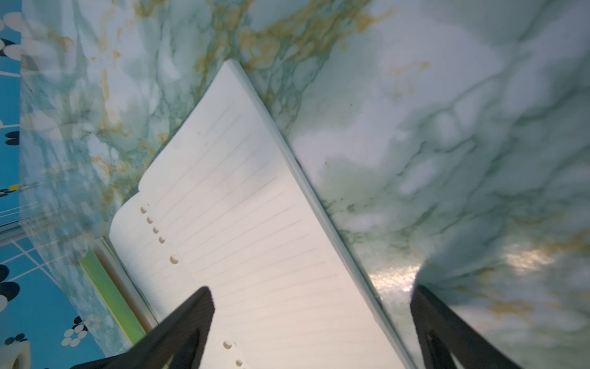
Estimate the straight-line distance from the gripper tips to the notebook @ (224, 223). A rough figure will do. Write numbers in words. Seven centimetres
